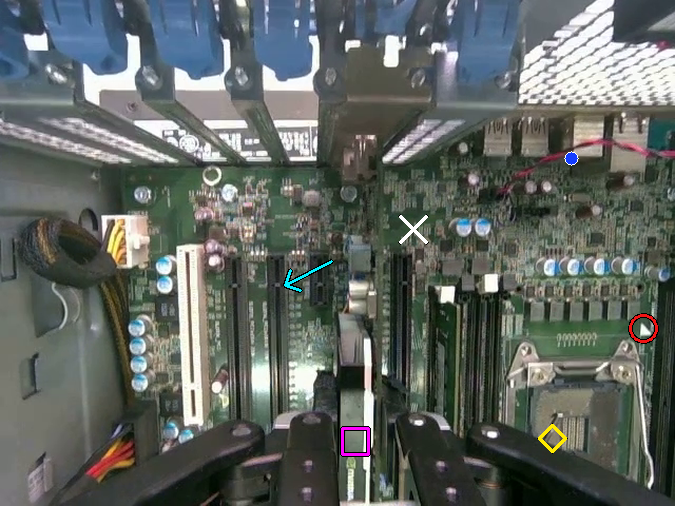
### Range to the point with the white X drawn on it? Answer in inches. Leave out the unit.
8.2

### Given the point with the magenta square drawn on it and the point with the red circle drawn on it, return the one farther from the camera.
point with the red circle drawn on it

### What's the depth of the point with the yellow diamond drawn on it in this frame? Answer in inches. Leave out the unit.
8.7

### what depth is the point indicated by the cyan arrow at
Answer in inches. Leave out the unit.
8.2

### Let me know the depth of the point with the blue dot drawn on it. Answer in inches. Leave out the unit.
7.5

